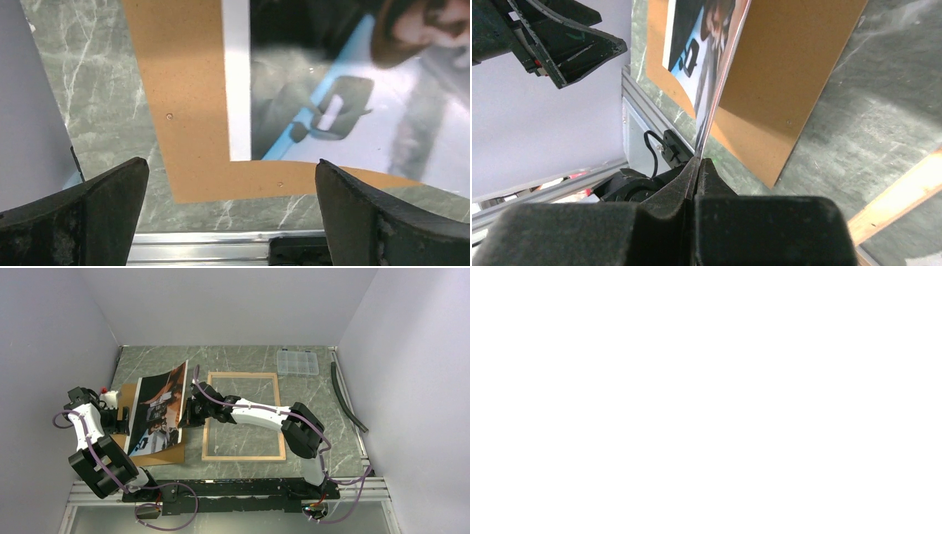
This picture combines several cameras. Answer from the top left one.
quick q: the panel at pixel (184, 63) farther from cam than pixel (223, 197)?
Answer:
no
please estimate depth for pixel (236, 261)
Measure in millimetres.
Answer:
around 327 mm
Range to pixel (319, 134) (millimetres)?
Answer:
around 238 mm
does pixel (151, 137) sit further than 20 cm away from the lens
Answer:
yes
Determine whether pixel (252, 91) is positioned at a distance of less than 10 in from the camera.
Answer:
yes
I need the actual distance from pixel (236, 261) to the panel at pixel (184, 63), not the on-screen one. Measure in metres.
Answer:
around 0.224 m
